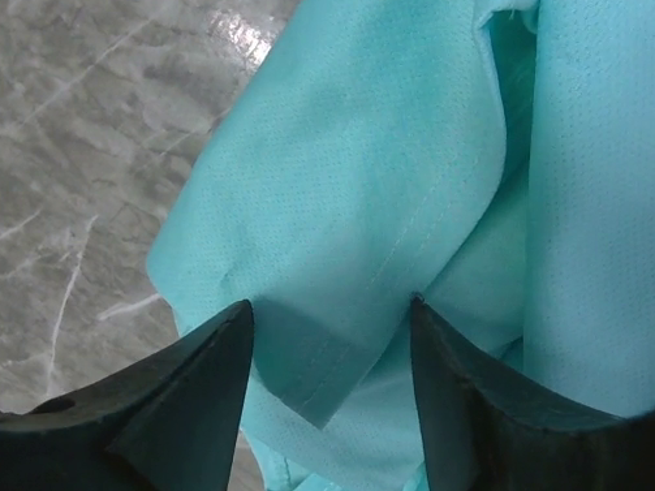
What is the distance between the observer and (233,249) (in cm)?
14.7

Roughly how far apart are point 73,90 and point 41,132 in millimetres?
24

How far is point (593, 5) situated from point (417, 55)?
0.133 feet

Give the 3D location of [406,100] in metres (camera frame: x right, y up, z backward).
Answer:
(0.019, 0.035, -0.123)

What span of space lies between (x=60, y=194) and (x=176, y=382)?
0.140 m

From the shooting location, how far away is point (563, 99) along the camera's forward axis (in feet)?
0.316

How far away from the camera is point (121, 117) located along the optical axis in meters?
0.176

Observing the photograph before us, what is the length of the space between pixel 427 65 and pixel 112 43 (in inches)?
4.16

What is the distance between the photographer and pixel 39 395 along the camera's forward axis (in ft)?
0.837

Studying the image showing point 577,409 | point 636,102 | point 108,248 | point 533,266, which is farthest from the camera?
point 108,248

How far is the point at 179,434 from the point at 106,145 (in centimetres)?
13.0

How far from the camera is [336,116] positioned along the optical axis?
128 millimetres

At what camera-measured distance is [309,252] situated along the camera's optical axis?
0.456ft

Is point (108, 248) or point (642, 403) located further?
point (108, 248)

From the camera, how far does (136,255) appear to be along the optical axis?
20.0 cm

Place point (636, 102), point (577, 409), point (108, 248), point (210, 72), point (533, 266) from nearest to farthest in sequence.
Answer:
point (577, 409) < point (636, 102) < point (533, 266) < point (210, 72) < point (108, 248)

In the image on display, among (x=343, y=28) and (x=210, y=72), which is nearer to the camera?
(x=343, y=28)

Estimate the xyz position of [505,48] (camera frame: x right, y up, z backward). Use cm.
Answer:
(3.8, 4.1, -10.6)

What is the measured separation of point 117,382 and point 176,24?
4.46 inches

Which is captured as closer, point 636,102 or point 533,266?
point 636,102

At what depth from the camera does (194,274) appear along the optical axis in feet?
0.502

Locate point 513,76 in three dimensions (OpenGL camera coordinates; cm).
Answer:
(4.1, 3.7, -11.1)

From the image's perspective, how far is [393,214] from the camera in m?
0.131
